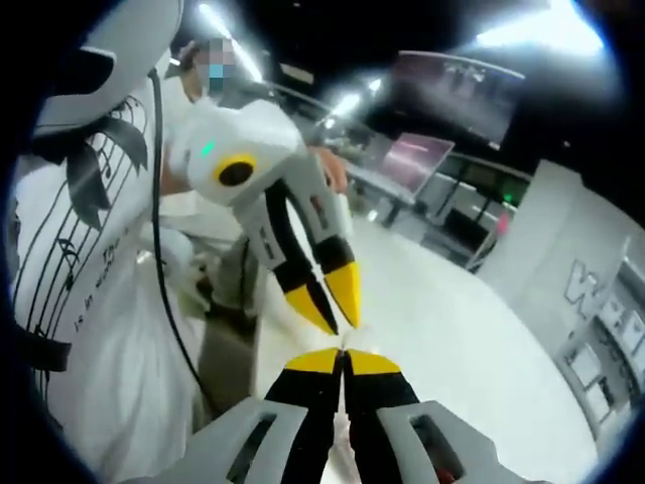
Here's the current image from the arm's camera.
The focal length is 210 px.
Compute the norm of the vector from the surface at <411, 245> to the surface at <311, 219>. I need it in inches.
25.1 inches
Given the surface at <311, 219> and the surface at <263, 316>, return the one farther from the camera.
the surface at <263, 316>
Work out whether the surface at <510, 286> or the surface at <488, 344> is the more distant one.
the surface at <510, 286>
Which one is less deep in the scene, the surface at <400, 265> or the surface at <411, 245>?
the surface at <400, 265>
Quick check: how far is the surface at <434, 379> from the surface at <263, 316>, in inches?
7.6 inches
